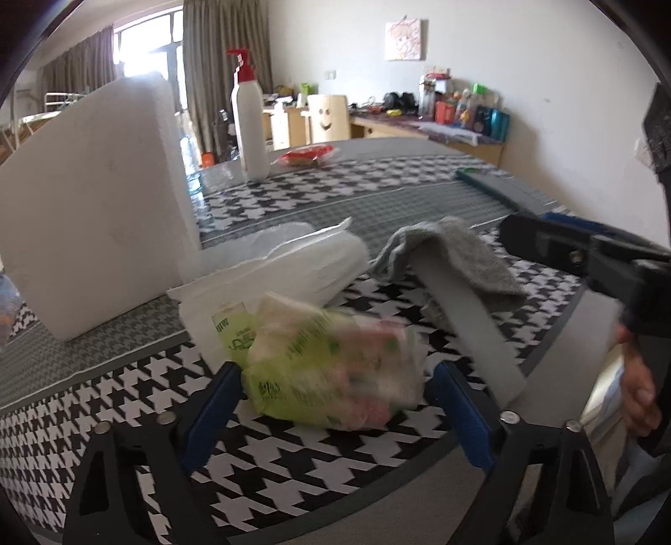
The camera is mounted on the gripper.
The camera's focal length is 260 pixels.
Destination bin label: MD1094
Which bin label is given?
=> MD1094
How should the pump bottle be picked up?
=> Grip its body, keep it upright
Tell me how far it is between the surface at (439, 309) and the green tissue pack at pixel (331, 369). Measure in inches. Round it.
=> about 3in
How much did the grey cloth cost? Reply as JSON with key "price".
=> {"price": "can't tell from the photo"}
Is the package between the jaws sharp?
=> No, it looks blurred, as if by motion.
